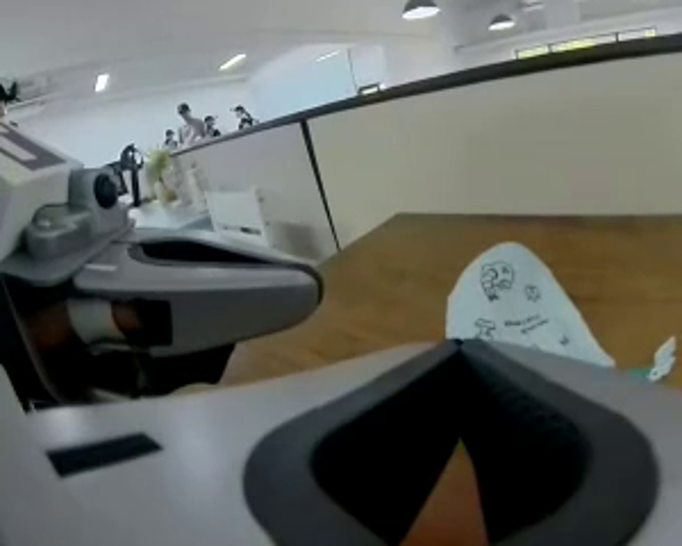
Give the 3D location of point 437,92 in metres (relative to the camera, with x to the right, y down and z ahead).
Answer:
(0.166, -0.334, 0.562)

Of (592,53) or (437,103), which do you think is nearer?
(592,53)

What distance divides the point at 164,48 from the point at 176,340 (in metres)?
5.40

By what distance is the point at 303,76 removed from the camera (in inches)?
199.45

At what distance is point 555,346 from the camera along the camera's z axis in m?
0.27

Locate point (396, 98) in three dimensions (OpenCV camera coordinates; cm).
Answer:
(9.9, -35.2, 63.9)

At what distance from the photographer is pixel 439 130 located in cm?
60.0

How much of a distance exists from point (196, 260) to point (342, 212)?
30.51 inches

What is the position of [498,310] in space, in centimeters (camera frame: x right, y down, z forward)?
(14.1, 4.0, 30.1)

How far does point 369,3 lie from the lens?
4.25 m

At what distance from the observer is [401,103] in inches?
25.02

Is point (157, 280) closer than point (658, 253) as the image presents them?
Yes

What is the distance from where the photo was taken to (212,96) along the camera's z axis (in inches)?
201.64

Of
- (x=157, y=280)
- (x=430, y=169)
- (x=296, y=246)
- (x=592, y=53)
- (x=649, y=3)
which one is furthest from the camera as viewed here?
(x=649, y=3)

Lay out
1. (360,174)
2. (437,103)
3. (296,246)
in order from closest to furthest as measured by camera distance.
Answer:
(437,103) < (360,174) < (296,246)

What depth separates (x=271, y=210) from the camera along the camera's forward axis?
1232 mm

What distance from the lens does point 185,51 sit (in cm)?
424.6

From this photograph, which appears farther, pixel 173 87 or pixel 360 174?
pixel 173 87

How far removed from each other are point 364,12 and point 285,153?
4831 mm

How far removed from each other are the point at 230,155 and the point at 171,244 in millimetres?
1229

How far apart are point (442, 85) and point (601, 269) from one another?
43.6 cm

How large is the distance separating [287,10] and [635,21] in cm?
508.2

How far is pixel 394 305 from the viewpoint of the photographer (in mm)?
462
